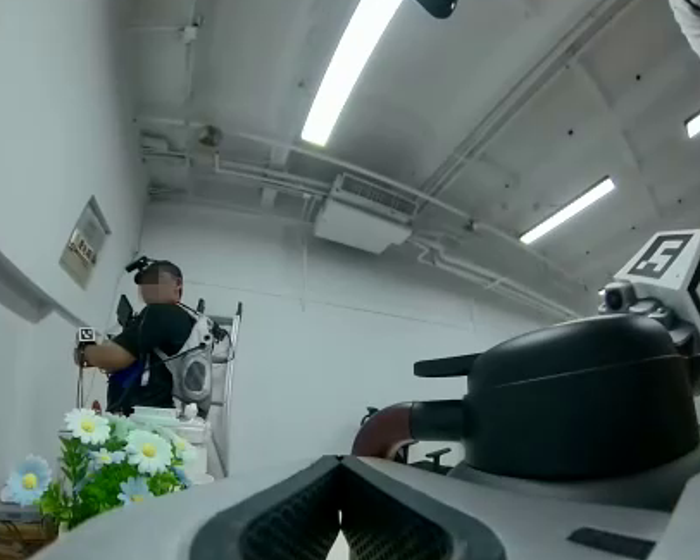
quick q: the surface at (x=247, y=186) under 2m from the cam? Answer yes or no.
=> No.
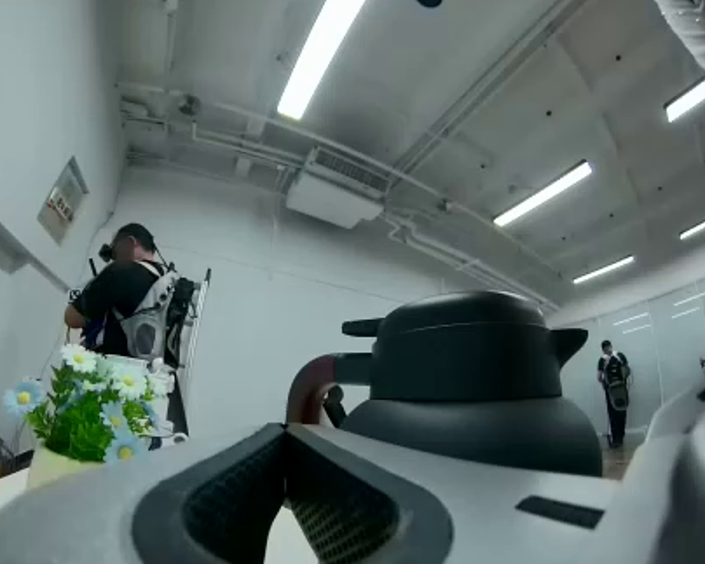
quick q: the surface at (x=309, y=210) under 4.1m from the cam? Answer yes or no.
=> Yes.
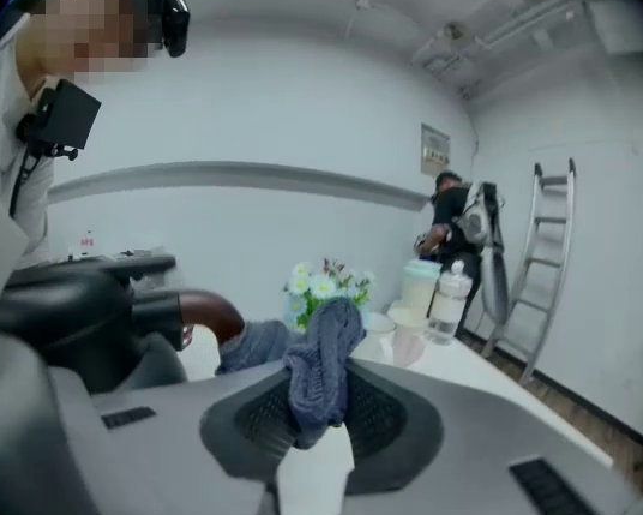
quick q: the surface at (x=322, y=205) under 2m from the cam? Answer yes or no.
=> Yes.
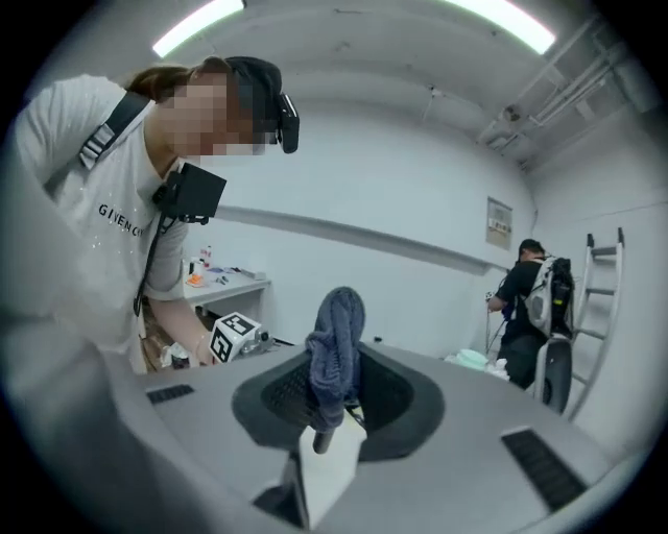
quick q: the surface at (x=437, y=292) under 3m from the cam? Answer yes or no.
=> Yes.
